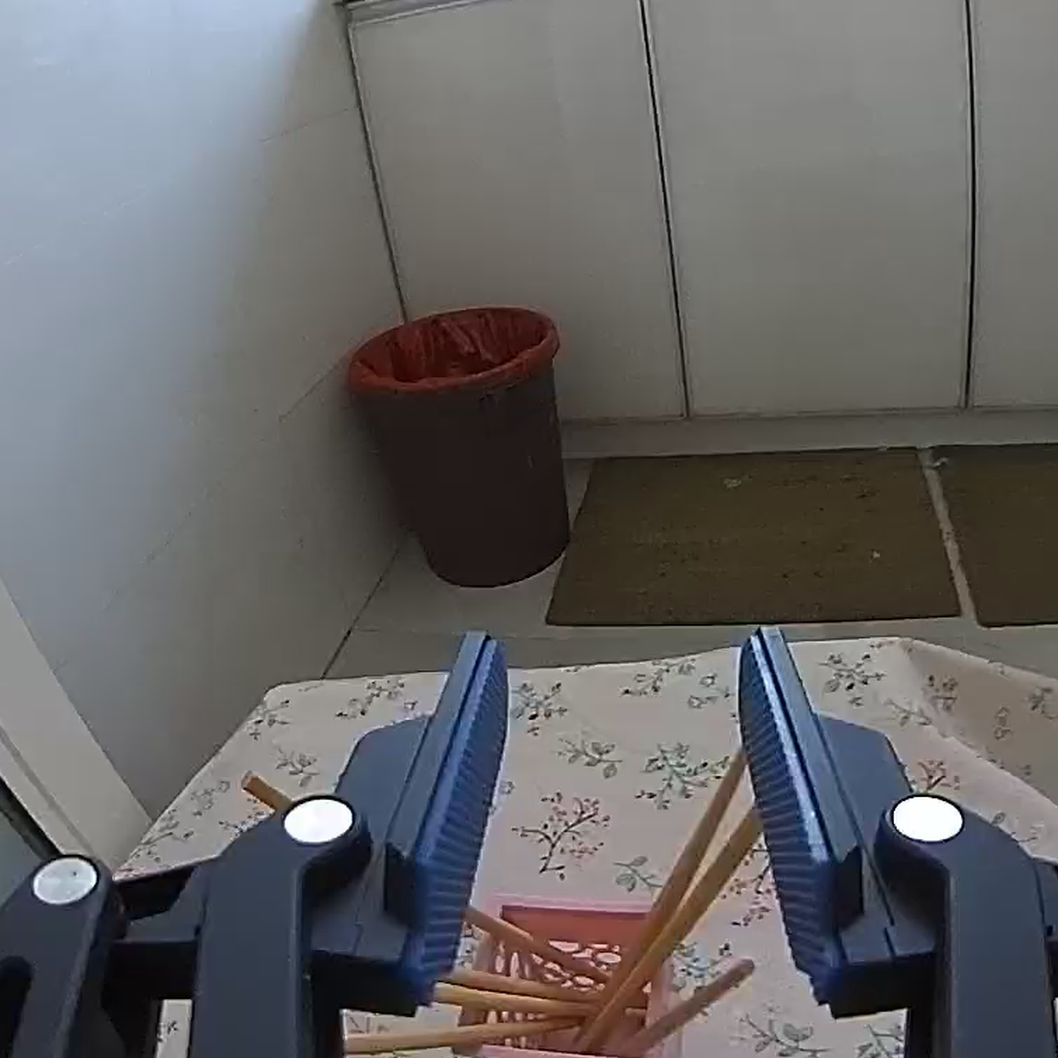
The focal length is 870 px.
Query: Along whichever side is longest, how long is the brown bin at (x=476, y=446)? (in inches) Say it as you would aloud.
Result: Fifteen inches
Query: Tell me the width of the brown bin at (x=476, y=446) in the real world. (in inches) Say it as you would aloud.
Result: Nine inches
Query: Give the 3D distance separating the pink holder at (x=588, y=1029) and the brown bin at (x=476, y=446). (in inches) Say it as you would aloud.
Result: Thirty inches
